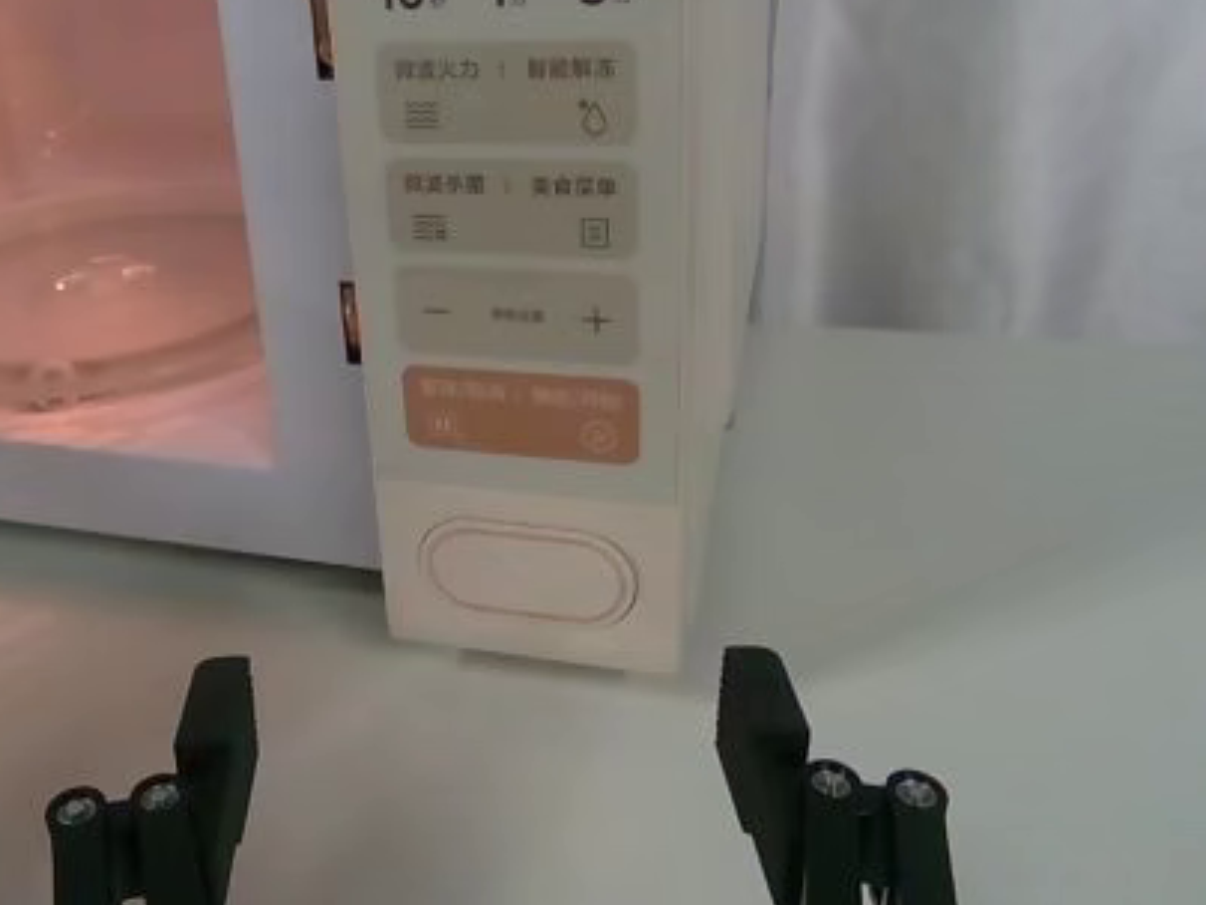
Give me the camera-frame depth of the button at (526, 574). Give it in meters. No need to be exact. 0.31 meters
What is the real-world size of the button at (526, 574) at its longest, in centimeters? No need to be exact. 6 centimeters
